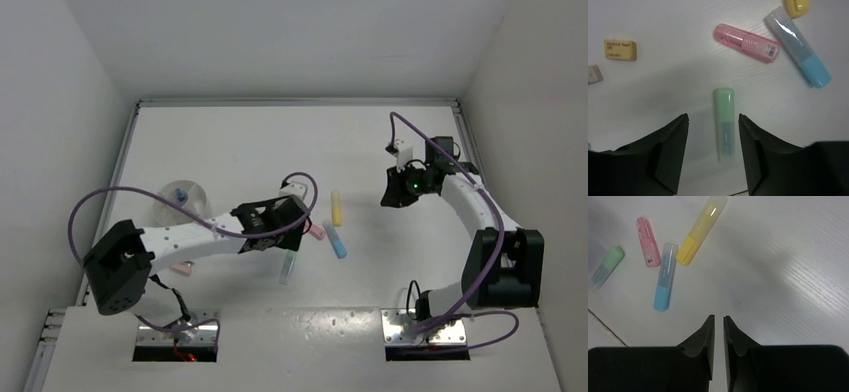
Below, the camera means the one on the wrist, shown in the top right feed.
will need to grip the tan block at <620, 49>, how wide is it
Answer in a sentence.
I'd estimate 23 millimeters.

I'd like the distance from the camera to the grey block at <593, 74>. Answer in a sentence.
I'd estimate 197 millimeters.

